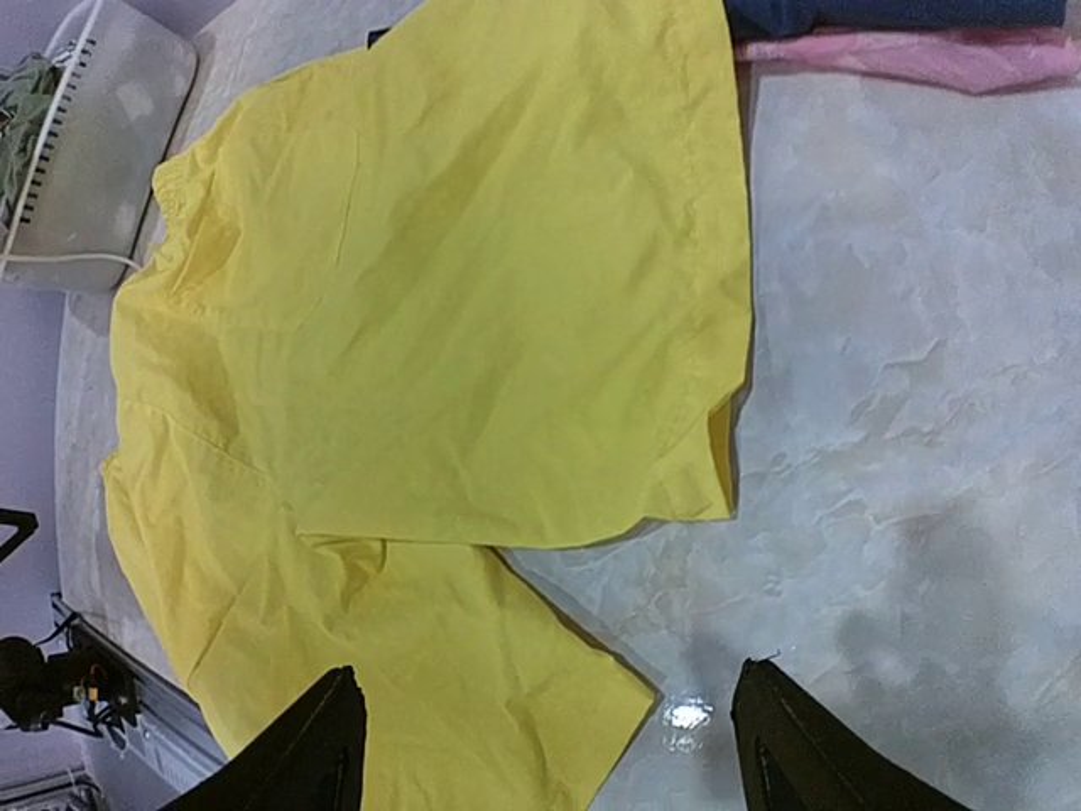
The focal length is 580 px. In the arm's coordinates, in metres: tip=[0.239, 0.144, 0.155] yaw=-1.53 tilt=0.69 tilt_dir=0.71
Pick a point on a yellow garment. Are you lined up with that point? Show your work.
Yellow garment: at (436, 316)
Spot straight below the gripper: (711, 558)
Offset right in the image ≈ -0.126 m
Offset up in the image ≈ 0.113 m
Image right, in the arm's axes = (cos(yaw), sin(yaw)) = (cos(-1.53), sin(-1.53)) = (0.041, -0.999)
Image up, in the arm's axes = (-sin(yaw), cos(yaw)) = (0.999, 0.041)
Move = offset right · image right + offset up · image up = -0.126 · (0.041, -0.999) + 0.113 · (0.999, 0.041) = (0.108, 0.131) m
Target = tip + move = (0.239, 0.144) + (0.108, 0.131) = (0.347, 0.275) m
Length of the move = √(0.108² + 0.131²) = 0.170 m
Lined up (within 0.02 m)? 0.170 ≥ 0.02, so no
